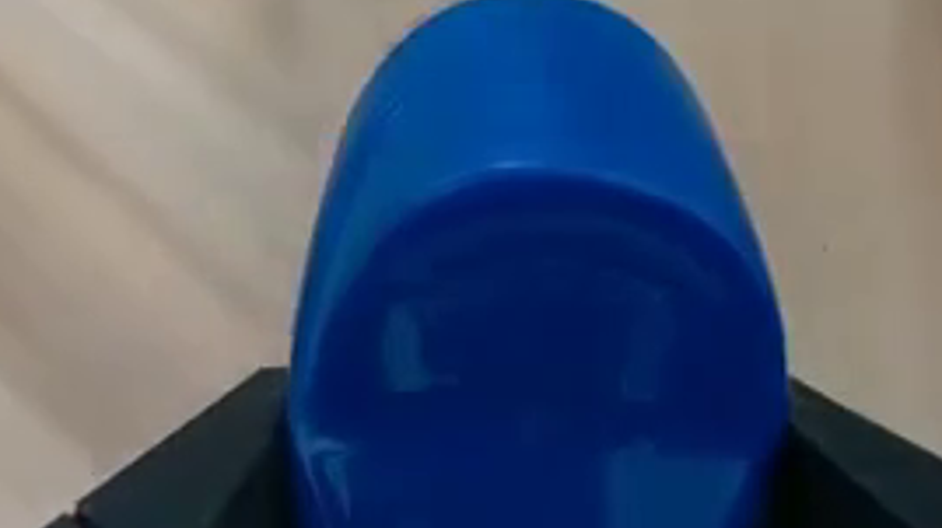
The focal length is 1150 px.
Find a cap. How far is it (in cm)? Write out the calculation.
Location: (534, 211)
Endpoints: (294, 322), (789, 420)
Apparent size = √((789 − 294)² + (420 − 322)²) = 505 px
Actual size ≈ 3.9 cm
Depth = focal length × actual size / apparent size = 1150 × 3.9 / 505 = 8.9 cm
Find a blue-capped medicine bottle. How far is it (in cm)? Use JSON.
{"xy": [534, 330], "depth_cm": 8.5}
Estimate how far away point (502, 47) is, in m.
0.101
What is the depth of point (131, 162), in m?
0.264
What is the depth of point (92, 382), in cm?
26.1
